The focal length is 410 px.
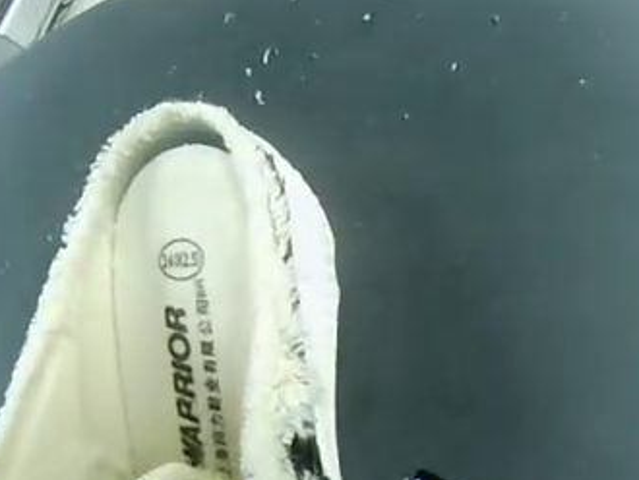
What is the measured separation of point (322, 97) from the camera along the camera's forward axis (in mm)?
150

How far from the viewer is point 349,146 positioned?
5.63 inches

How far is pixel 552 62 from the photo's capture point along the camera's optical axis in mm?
136

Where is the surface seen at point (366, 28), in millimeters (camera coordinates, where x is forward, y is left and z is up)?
(154, -17, 90)

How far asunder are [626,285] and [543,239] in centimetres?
3.6

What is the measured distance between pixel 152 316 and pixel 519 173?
0.12 metres

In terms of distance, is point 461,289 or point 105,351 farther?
point 461,289

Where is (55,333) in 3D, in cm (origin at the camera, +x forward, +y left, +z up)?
(8.6, 6.7, -1.9)

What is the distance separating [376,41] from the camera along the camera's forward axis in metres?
0.15

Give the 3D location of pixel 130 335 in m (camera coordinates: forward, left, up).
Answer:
(0.105, 0.054, -0.024)

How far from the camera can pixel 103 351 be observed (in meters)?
0.10

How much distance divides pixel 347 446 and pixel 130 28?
23.2cm

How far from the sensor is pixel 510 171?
5.11 inches

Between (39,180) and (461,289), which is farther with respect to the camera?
(39,180)

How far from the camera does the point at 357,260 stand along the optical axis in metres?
0.13

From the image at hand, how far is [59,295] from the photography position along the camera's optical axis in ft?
0.29

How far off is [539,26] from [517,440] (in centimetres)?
16.6

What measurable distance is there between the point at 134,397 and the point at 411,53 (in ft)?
0.50

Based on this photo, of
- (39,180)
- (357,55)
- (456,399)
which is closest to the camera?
(456,399)

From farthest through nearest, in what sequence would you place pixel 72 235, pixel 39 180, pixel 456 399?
pixel 39 180 > pixel 456 399 > pixel 72 235

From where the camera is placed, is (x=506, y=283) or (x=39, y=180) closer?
(x=506, y=283)

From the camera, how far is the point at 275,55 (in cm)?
16.0

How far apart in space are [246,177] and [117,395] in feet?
0.23
